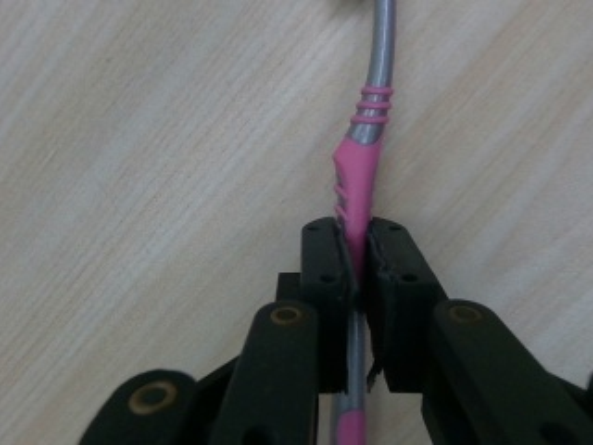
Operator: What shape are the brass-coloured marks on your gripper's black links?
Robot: round, like rings
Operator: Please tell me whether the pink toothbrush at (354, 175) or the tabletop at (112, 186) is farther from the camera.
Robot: the tabletop
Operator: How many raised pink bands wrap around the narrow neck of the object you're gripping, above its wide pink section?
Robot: There are three raised pink bands.
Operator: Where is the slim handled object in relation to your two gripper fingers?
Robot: between the two fingers
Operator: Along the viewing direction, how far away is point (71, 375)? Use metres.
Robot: about 0.13 metres
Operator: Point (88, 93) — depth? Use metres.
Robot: about 0.12 metres
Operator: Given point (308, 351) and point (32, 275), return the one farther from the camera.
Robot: point (32, 275)
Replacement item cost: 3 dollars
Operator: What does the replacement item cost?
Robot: The replacement item costs 3 dollars.
